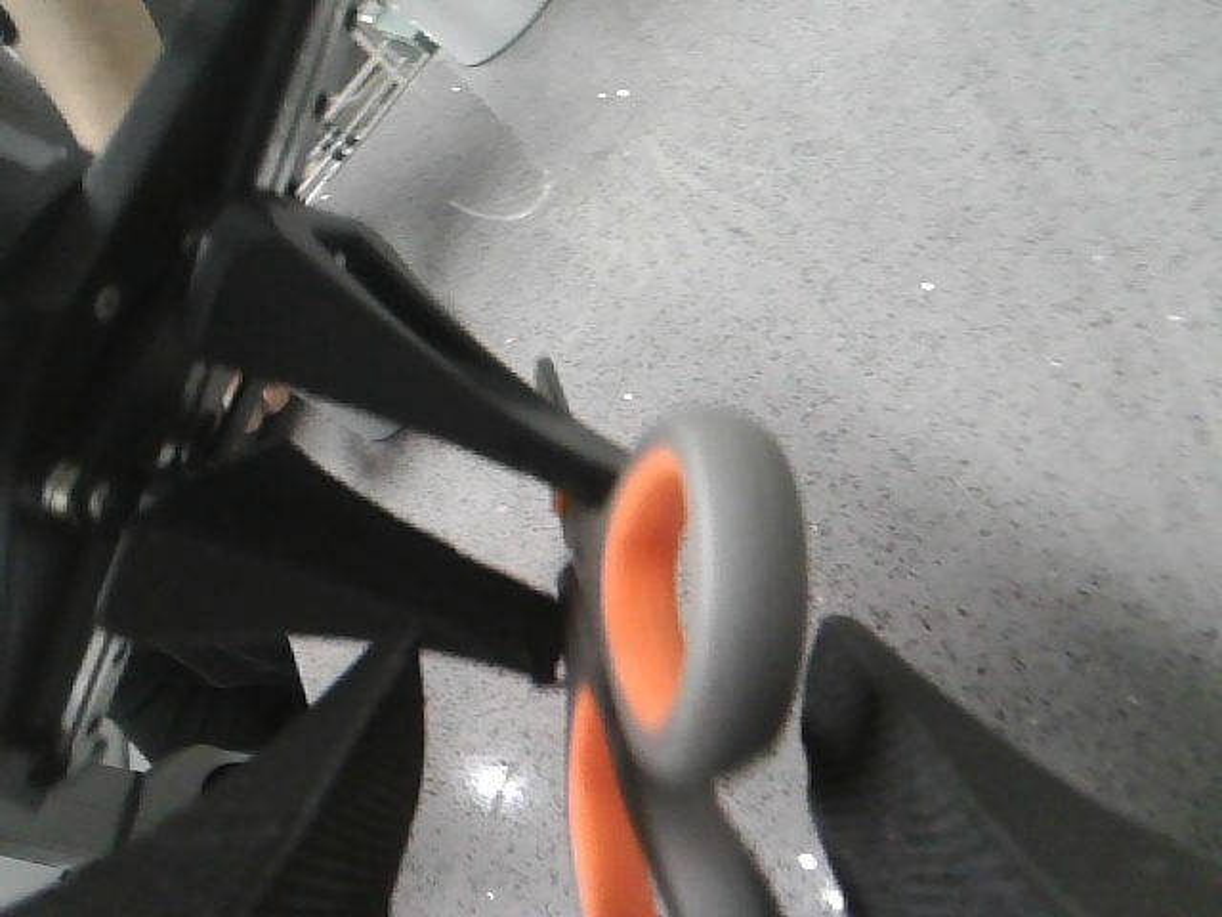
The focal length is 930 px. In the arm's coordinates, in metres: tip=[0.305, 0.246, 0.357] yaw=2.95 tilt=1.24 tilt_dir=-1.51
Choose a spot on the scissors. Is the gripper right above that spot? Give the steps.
Scissors: pixel (680, 686)
Where the gripper would land: (623, 692)
Gap right in the picture ≈ 0.017 m
Gap up in the picture ≈ -0.012 m
Picture right, in the arm's axes = (cos(yaw), sin(yaw)) = (cos(2.95), sin(2.95)) = (-0.982, 0.190)
Picture up, in the arm's axes = (-sin(yaw), cos(yaw)) = (-0.190, -0.982)
Move = gap right · picture right + gap up · picture up = 0.017 · (-0.982, 0.190) + (-0.012) · (-0.190, -0.982) = (-0.014, 0.015) m
Goal = tip + move = (0.305, 0.246) + (-0.014, 0.015) = (0.291, 0.261) m
Distance to move = √((-0.014)² + 0.015²) = 0.021 m
Lined up (within 0.02 m)? 0.021 ≥ 0.02, so no
